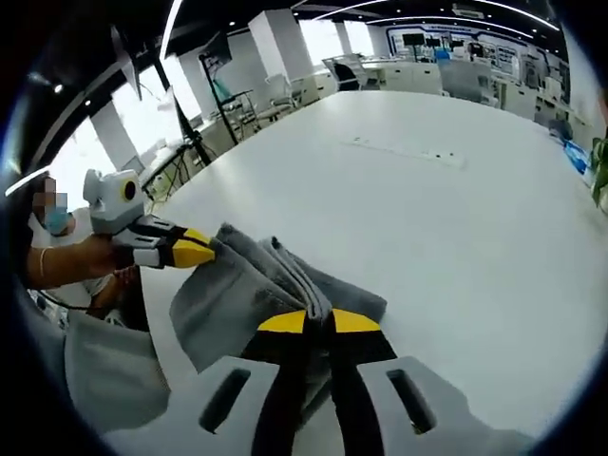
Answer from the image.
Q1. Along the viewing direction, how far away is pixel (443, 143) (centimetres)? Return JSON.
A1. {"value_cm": 35.1}

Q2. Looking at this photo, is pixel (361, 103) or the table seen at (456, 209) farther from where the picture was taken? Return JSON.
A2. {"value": "pixel (361, 103)"}

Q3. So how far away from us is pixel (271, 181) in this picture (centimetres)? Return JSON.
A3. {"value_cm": 41.8}

